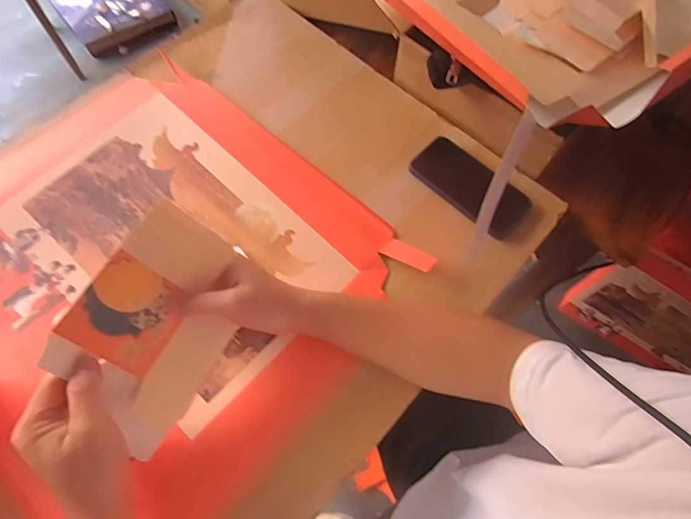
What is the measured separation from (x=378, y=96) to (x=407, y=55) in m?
0.067

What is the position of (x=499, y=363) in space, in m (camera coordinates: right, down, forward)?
(0.153, 0.103, 0.429)

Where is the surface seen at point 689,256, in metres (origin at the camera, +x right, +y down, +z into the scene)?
(0.931, -0.008, 1.158)

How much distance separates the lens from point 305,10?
0.682 meters

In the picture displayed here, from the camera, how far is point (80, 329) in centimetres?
36.6

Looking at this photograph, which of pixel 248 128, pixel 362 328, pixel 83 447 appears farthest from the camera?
pixel 248 128

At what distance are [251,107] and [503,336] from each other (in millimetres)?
462

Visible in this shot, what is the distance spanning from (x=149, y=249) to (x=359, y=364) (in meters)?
0.235

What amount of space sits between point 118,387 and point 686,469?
0.432 m

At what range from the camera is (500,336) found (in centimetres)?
43.2

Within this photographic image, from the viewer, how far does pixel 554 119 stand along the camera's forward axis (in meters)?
0.517

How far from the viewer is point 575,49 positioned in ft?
1.728

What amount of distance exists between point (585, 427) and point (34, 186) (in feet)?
2.139

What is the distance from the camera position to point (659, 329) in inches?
46.97

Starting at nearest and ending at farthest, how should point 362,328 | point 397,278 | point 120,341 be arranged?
point 120,341 → point 362,328 → point 397,278

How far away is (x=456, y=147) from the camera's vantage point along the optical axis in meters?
0.590

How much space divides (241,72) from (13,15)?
1.890 metres

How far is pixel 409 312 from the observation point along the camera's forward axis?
1.437 ft

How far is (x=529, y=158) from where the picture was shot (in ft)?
1.869

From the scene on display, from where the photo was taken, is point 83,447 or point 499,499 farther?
point 499,499

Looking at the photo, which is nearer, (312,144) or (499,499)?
(499,499)

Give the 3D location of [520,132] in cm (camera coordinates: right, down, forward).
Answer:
(17.3, -12.5, 42.5)

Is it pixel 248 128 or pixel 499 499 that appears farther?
pixel 248 128
